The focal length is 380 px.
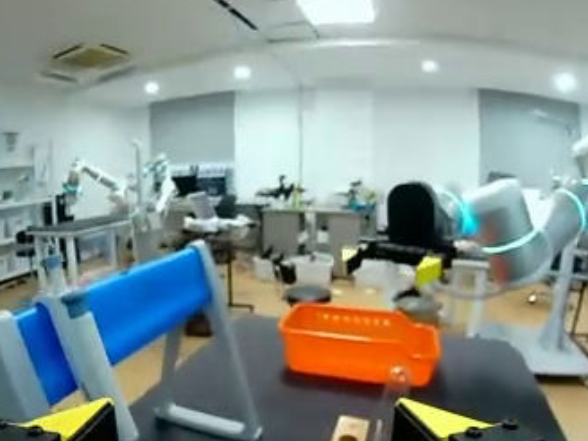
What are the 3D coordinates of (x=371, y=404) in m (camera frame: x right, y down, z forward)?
(0.132, 0.290, 0.554)

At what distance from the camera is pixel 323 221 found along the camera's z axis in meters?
4.487

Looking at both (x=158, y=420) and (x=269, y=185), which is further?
(x=269, y=185)

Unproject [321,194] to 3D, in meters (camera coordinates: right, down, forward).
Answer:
(0.400, -0.373, 5.454)

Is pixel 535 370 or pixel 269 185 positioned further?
pixel 269 185

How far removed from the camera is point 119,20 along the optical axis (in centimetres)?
282.3

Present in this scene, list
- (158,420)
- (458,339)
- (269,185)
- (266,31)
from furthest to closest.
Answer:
(269,185) → (266,31) → (458,339) → (158,420)

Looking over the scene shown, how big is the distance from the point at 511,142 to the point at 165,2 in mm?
4712

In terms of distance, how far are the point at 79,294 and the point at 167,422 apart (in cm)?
36.7

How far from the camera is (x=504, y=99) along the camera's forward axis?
4757 mm

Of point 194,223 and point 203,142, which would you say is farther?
point 203,142

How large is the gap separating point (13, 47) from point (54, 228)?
1956 mm

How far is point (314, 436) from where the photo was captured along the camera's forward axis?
0.473m

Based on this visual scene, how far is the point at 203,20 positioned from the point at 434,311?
311.0cm

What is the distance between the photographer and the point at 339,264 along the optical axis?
4.139 meters

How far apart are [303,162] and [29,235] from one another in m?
3.768

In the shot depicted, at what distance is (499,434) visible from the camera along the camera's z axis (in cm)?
6.6

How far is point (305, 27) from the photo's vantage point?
3.465 metres

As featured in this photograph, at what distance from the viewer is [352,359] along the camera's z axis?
623mm

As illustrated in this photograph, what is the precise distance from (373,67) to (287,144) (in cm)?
180.1

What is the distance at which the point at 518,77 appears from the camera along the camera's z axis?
402.5 centimetres

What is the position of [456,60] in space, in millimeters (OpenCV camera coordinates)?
(1871, -1861, 3810)

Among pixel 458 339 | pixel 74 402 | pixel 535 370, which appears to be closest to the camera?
pixel 458 339
